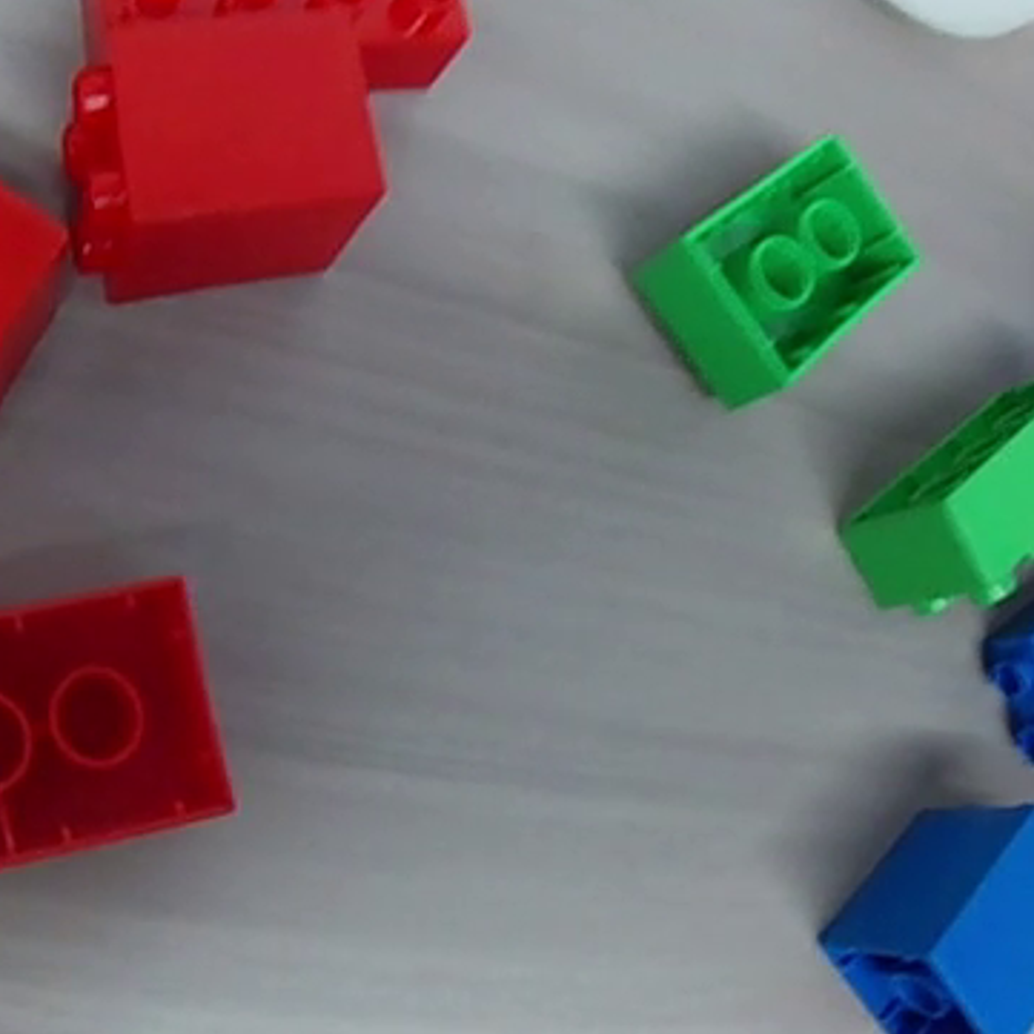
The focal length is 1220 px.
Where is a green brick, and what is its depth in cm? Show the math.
Location: (760, 287)
Opposite edges: (731, 204), (831, 348)
Apparent size = √((831 − 731)² + (348 − 204)²) = 175 px
Physical size ≈ 3.2 cm
Distance = focal length × physical size / apparent size = 1220 × 3.2 / 175 = 22.3 cm
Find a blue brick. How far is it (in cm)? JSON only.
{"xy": [958, 940], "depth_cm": 20.1}
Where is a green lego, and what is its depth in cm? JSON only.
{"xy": [983, 505], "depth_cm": 22.1}
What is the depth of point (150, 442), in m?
0.17
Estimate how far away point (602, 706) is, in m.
0.21
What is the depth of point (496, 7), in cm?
21.6
